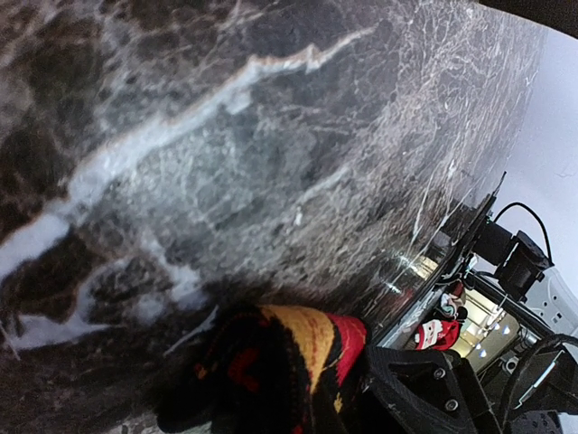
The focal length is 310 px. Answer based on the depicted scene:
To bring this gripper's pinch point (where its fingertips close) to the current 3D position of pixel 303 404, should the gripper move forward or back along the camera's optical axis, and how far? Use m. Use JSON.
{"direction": "back", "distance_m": 0.029}

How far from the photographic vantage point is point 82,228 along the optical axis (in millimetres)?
39

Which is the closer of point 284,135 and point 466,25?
point 284,135

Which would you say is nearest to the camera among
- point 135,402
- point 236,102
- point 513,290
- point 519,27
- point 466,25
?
point 236,102

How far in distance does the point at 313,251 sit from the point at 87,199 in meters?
0.07

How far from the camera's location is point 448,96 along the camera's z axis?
106 mm

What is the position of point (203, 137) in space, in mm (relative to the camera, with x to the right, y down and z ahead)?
(-12, -12, 46)

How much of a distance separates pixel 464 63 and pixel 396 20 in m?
0.07

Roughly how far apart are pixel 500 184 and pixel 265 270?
0.67 metres

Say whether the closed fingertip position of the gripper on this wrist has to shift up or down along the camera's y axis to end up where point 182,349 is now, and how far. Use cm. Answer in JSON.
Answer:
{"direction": "up", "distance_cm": 2.1}

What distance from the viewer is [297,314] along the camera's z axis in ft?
0.27

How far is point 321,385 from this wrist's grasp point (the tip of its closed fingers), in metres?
0.02

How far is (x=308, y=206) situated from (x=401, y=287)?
0.594 ft

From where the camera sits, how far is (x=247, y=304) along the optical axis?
8.0cm

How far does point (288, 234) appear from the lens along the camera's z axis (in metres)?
0.08

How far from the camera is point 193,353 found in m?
0.07

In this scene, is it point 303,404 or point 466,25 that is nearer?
point 303,404

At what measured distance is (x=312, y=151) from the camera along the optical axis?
6.6cm

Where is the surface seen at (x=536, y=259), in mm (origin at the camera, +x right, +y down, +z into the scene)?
(396, 63, 364)

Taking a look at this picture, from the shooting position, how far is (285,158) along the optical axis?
0.201ft

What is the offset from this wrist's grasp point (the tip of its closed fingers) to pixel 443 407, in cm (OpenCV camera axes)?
(7.1, 3.1, 1.6)

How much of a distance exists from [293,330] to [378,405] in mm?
65

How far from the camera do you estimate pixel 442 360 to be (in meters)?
0.13

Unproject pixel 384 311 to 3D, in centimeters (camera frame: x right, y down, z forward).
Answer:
(8.1, 7.3, 22.6)

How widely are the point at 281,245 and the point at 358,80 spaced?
4.3 centimetres

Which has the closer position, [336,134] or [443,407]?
[336,134]

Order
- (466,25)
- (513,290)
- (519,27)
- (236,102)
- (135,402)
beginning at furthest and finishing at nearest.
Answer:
(513,290) → (519,27) → (466,25) → (135,402) → (236,102)
